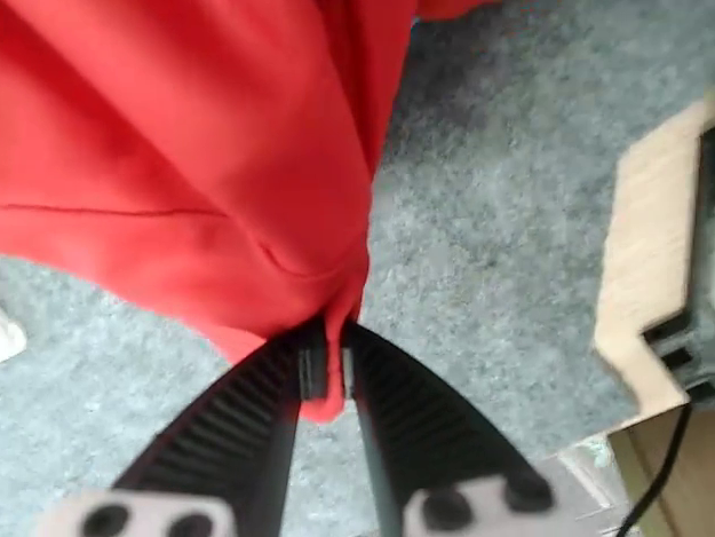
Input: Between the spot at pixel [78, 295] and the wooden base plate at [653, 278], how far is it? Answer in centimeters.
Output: 19.9cm
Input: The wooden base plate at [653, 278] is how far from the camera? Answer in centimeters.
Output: 16.2cm
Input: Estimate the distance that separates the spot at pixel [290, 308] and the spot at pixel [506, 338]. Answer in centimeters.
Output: 8.5cm
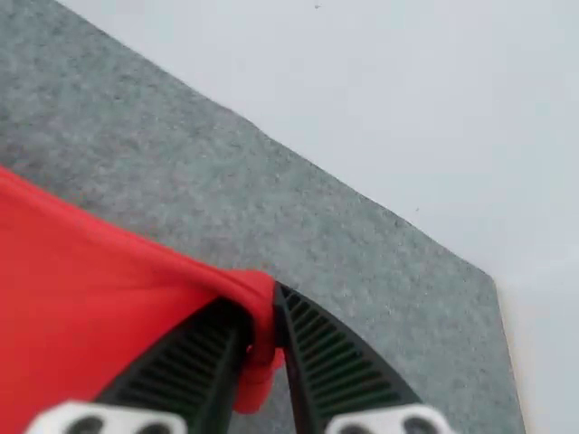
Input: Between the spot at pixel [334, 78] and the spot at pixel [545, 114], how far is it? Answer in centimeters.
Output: 18.8cm
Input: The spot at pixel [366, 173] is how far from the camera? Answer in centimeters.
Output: 43.5cm
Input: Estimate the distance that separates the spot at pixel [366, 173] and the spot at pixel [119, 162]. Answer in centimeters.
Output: 24.6cm
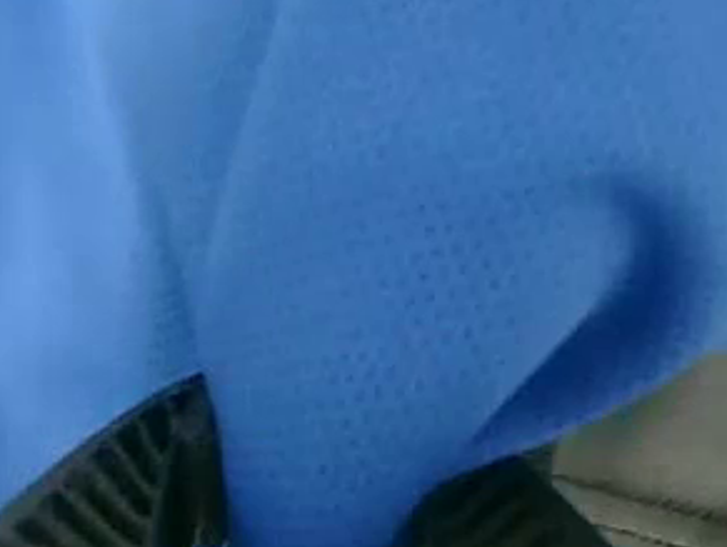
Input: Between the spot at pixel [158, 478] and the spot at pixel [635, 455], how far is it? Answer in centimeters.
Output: 10.7cm
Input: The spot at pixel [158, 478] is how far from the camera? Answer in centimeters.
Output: 11.2cm
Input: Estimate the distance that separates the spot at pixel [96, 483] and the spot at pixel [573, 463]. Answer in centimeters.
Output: 10.6cm
